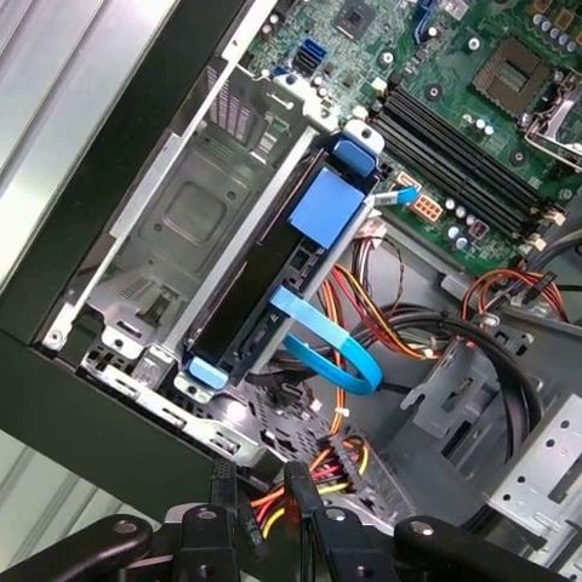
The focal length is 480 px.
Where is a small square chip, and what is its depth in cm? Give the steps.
Location: (513, 78)
Edges: (494, 103), (531, 52)
Apparent size = sqrt((531 - 494)^2 + (103 - 52)^2) = 63 px
Physical size: about 4.1 cm
Depth = focal length * physical size / apparent size = 480 * 4.1 / 63 = 31.2 cm
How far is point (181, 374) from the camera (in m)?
0.20
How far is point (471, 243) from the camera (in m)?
0.33
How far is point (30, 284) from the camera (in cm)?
17.5
